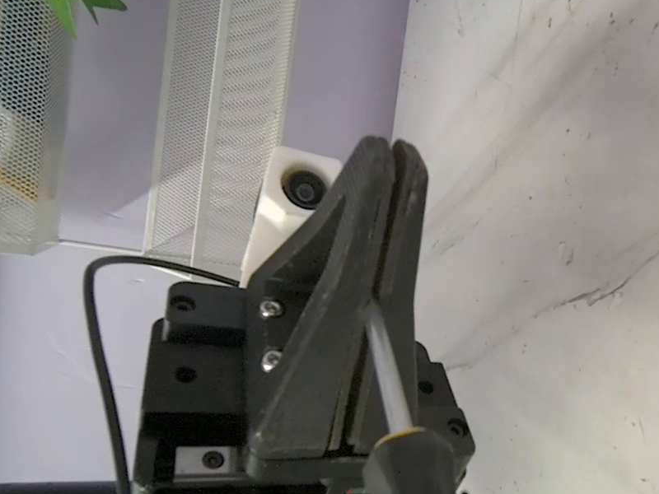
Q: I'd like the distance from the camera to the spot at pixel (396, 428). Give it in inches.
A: 4.6 inches
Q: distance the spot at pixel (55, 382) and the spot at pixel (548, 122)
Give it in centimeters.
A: 53.1 centimeters
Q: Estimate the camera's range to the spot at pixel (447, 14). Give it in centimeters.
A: 51.8 centimeters
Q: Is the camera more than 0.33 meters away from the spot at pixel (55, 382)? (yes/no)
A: yes
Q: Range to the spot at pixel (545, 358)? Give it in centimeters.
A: 30.1 centimeters
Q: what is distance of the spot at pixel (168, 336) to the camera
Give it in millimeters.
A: 187 millimeters
